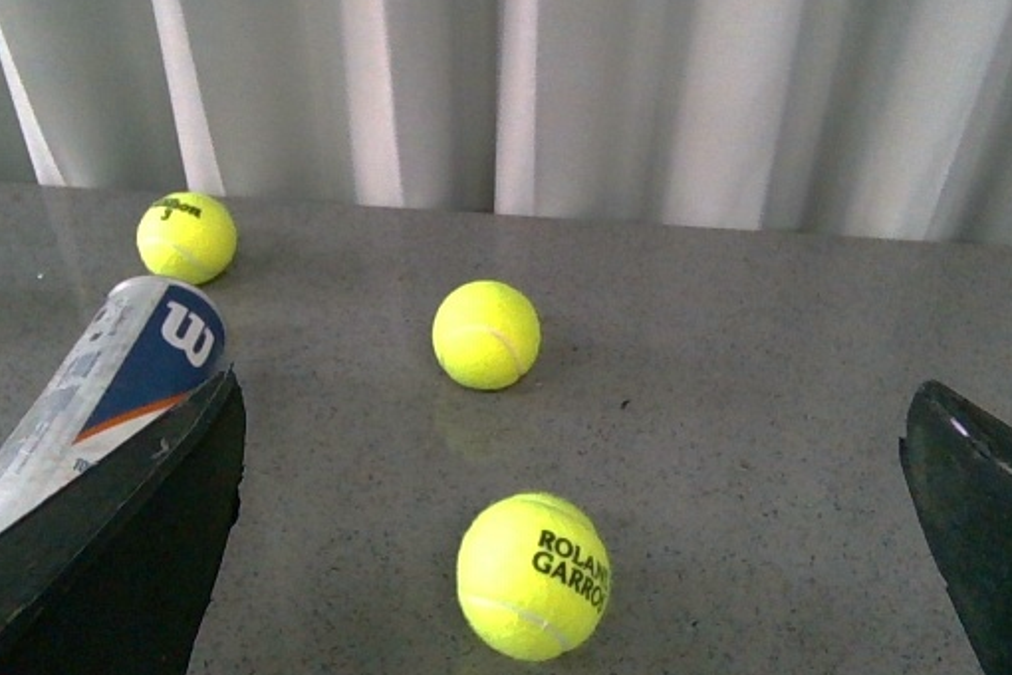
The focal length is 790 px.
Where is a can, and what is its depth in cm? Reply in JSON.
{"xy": [149, 346], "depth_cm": 42.5}
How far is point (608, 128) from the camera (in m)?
0.683
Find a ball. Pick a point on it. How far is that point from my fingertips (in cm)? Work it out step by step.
Where the fingertips would meet: pixel (559, 399), depth ≈ 10.0 cm
Ball: pixel (532, 564), depth ≈ 32.2 cm
Forward = object depth − fingertip depth = 32.2 − 10.0 = 22.2 cm
Right of the fingertips ≈ 0.7 cm
Down from the fingertips ≈ 11.8 cm
Total distance = √(forward² + right² + down²) = √(22.2² + 0.7² + 11.8²) = 25.2 cm
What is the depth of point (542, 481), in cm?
44.1
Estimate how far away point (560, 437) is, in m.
0.470
